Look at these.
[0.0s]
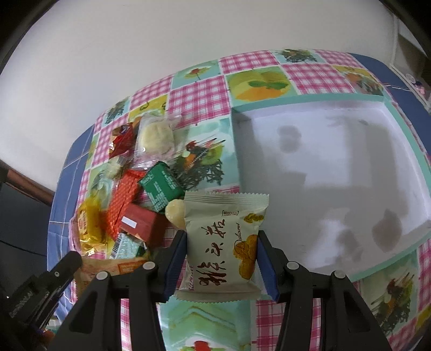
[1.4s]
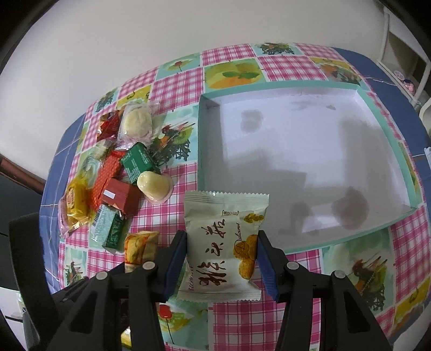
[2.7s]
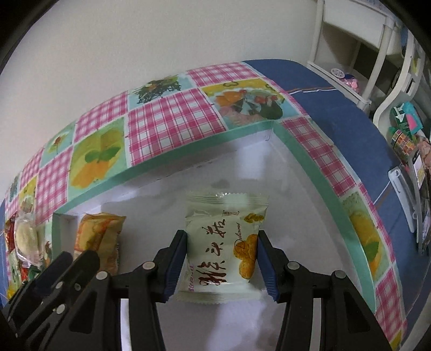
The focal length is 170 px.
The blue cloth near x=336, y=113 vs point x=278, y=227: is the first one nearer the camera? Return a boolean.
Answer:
False
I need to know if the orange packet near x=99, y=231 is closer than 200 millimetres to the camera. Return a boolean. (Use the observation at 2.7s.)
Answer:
True
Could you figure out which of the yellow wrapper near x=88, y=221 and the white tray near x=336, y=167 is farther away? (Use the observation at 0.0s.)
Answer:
The yellow wrapper
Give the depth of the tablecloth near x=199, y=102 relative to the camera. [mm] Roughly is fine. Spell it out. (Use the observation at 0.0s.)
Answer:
Two hundred seventy-two millimetres
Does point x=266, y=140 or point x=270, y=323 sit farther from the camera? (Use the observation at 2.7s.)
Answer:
Point x=266, y=140
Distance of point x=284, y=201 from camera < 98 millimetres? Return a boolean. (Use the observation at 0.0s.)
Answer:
False
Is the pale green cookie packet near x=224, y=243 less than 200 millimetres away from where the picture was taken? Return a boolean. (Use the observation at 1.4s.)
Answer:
True
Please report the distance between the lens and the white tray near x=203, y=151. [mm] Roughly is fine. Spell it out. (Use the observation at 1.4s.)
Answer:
Two hundred eighteen millimetres
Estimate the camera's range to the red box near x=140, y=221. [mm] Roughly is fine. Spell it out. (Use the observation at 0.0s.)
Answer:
One hundred ninety-five millimetres
